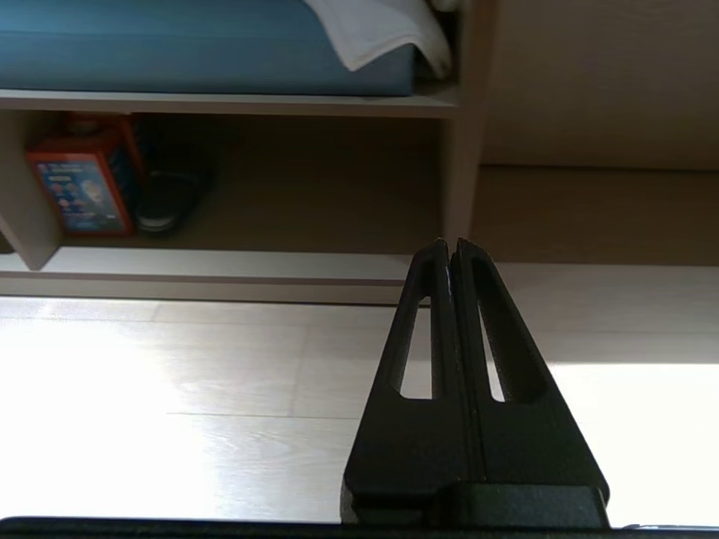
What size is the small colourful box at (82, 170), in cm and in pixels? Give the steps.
Actual size ≈ 19.6 cm
Opposite edges: (78, 135), (90, 234)
Apparent size = √((90 - 78)² + (234 - 135)²) = 100 px
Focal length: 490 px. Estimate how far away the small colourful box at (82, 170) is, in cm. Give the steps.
Distance = focal length × actual size / apparent size = 490 × 19.6 / 100 = 96.0 cm
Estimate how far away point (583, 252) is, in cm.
110.1
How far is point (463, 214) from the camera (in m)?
0.814
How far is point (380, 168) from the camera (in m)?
1.189
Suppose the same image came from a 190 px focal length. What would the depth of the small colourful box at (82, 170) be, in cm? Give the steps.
Distance = focal length × actual size / apparent size = 190 × 19.6 / 100 = 37.2 cm
